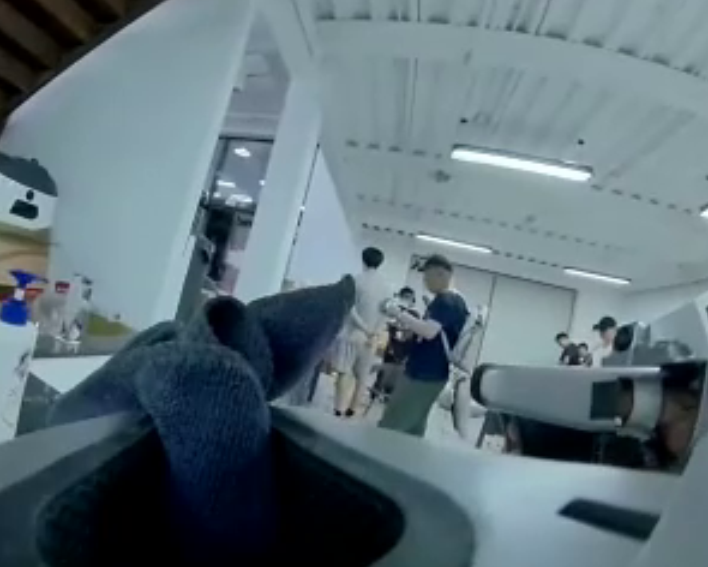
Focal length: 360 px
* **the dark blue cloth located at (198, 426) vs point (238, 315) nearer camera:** The dark blue cloth located at (198, 426)
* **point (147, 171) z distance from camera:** 1.42 m
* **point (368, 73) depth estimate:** 2.59 m
